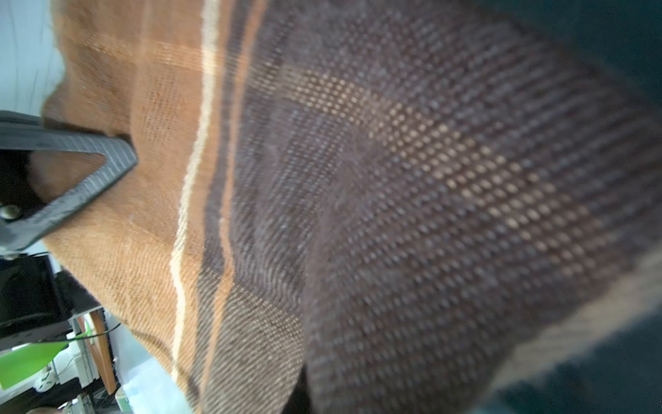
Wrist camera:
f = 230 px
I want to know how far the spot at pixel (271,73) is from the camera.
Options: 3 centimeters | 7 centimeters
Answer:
7 centimeters
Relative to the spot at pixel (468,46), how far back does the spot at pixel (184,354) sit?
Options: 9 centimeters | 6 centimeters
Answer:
6 centimeters
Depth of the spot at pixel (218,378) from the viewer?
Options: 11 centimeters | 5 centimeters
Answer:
11 centimeters
